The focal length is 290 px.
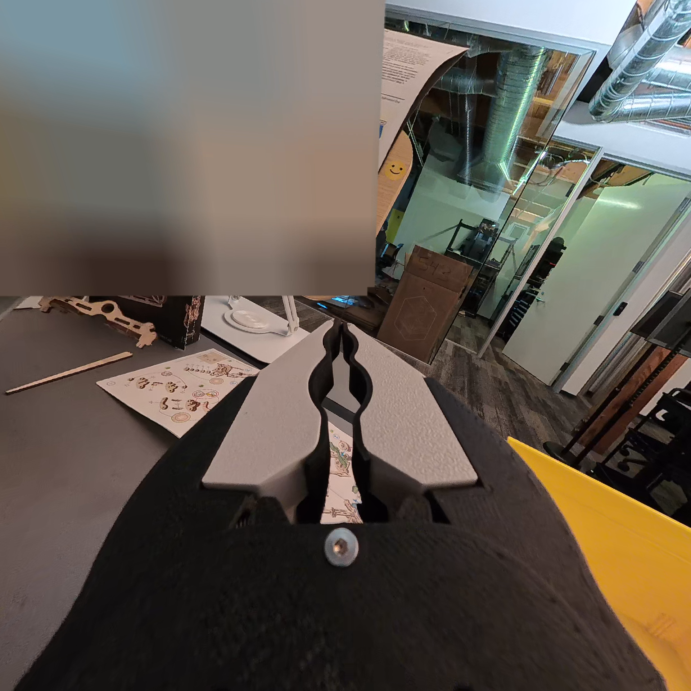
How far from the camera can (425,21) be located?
2.183 m

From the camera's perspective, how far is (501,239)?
4.032 m

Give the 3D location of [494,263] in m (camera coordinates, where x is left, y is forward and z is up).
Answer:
(-2.081, 4.054, 1.145)

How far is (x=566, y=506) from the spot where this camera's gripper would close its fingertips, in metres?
0.272

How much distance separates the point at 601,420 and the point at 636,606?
260.2 centimetres

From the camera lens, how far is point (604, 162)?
3.036 m

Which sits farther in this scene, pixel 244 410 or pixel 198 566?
pixel 244 410

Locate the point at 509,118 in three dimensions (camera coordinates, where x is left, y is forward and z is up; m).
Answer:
(-2.086, 3.696, 2.898)

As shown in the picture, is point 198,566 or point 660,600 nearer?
point 198,566

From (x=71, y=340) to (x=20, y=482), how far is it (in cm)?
18.7

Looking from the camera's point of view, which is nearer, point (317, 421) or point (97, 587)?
point (97, 587)

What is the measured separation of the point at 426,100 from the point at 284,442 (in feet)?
18.853

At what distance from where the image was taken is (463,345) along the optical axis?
3.899 meters

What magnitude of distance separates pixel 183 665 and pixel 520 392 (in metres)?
3.546

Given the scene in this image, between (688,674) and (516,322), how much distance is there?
4.642 metres

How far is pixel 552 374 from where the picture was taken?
3.574 metres

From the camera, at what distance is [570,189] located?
123.17 inches

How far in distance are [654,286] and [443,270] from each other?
92.45 inches

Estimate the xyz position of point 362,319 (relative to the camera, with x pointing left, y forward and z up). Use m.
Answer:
(-0.173, 2.998, 0.270)

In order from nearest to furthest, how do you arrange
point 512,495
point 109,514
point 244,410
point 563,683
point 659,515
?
point 563,683 → point 512,495 → point 244,410 → point 109,514 → point 659,515

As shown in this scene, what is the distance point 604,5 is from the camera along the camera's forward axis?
5.736 feet

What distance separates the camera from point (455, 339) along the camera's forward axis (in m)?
4.081

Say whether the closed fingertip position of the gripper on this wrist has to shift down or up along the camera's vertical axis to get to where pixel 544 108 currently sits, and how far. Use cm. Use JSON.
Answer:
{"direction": "up", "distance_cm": 295.4}

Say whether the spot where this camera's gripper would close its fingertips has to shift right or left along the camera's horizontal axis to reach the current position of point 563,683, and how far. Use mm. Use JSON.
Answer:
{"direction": "right", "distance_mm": 30}

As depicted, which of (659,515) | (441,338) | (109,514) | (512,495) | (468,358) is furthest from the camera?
(468,358)

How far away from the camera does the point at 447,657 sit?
0.039 metres

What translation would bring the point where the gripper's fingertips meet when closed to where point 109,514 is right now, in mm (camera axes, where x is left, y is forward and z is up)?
(155, 39, -125)
